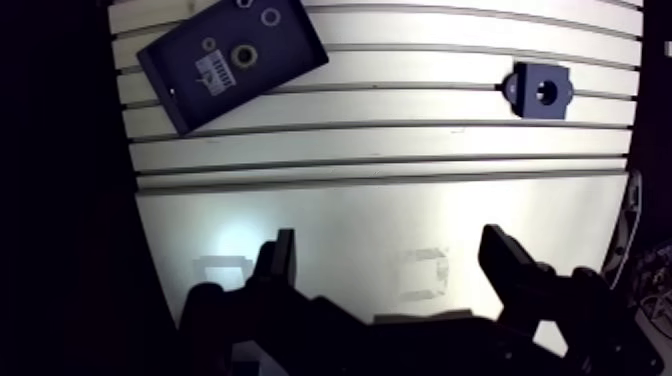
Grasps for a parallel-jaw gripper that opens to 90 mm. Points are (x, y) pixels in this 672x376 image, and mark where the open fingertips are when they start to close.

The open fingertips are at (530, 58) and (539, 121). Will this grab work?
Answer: Yes

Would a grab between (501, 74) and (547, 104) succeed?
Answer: No

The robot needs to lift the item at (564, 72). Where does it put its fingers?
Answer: [[535, 120], [539, 59]]

